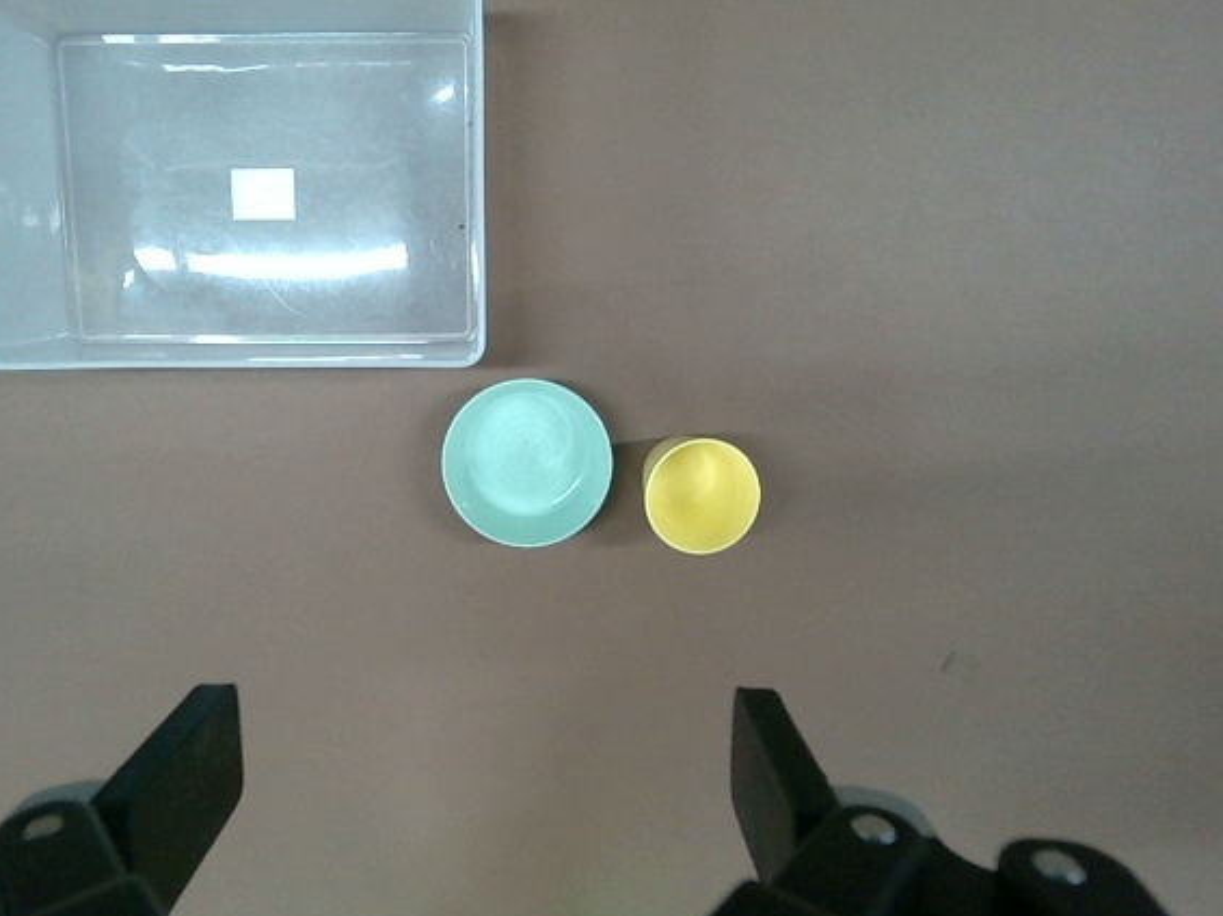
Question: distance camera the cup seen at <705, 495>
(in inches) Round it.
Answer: approximately 24 in

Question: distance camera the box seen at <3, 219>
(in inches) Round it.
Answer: approximately 21 in

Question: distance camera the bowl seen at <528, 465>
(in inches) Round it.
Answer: approximately 25 in

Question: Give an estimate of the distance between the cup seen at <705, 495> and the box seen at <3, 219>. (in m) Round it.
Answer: approximately 0.51 m

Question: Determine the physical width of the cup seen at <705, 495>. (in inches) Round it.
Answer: approximately 3 in

